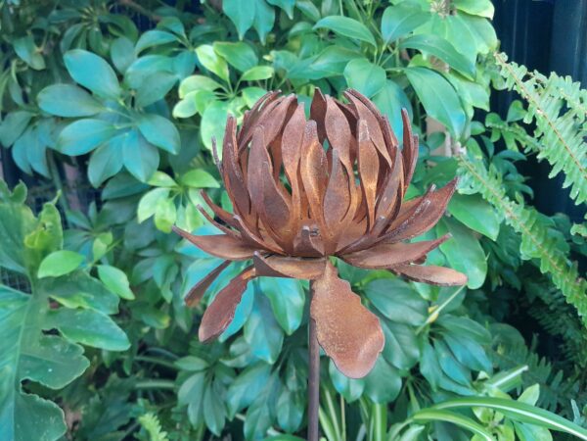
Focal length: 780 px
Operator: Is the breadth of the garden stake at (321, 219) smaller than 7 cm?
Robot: No.
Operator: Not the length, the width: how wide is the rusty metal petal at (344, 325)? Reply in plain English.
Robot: The real-world width of the rusty metal petal at (344, 325) is close to 3.0 cm.
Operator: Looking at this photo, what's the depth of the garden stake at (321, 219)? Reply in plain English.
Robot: The garden stake at (321, 219) appears at a camera distance of 40.6 cm.
